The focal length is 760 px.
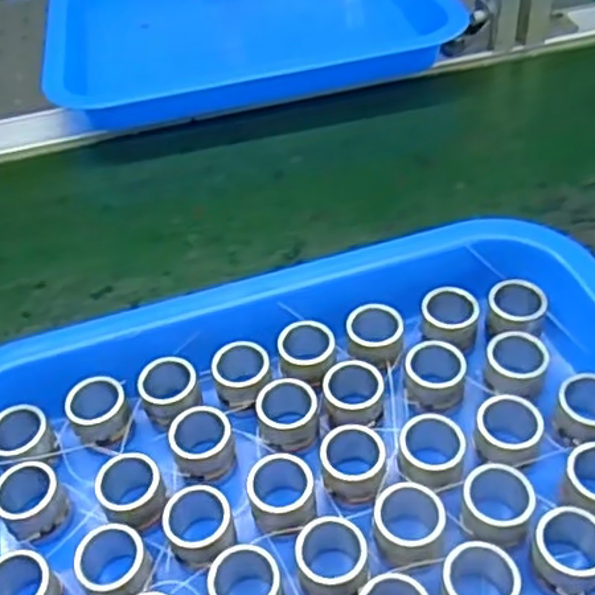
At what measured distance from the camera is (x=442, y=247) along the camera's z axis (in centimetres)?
35.7

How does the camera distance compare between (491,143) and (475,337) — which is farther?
(491,143)

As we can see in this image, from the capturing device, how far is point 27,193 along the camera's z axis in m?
0.493

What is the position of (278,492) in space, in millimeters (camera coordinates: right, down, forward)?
(-8, 77, 306)

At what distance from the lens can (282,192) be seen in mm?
465

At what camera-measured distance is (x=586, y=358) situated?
1.094ft

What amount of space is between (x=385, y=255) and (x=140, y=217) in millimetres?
178

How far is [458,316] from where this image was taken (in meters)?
0.343

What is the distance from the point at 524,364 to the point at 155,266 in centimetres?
21.1

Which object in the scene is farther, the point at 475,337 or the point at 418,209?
the point at 418,209

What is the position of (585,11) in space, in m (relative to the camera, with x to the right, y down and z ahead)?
(0.219, -0.218, 0.578)

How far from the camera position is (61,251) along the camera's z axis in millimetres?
449

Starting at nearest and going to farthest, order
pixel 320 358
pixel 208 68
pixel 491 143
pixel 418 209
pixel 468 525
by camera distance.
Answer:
pixel 468 525 < pixel 320 358 < pixel 418 209 < pixel 491 143 < pixel 208 68

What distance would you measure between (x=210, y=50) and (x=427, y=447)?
42.2 cm

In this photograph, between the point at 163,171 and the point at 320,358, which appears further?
the point at 163,171

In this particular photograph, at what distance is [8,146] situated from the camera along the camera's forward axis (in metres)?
0.526

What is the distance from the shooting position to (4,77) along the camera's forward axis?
1.898 feet

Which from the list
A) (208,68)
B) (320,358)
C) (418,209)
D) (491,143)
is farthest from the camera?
(208,68)

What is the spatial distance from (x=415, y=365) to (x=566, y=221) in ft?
0.519

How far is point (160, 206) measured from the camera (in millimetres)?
471

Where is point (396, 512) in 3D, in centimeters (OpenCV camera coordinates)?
(3.8, 8.3, 29.8)

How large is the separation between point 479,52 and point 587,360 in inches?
12.08

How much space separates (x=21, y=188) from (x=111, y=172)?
0.060m
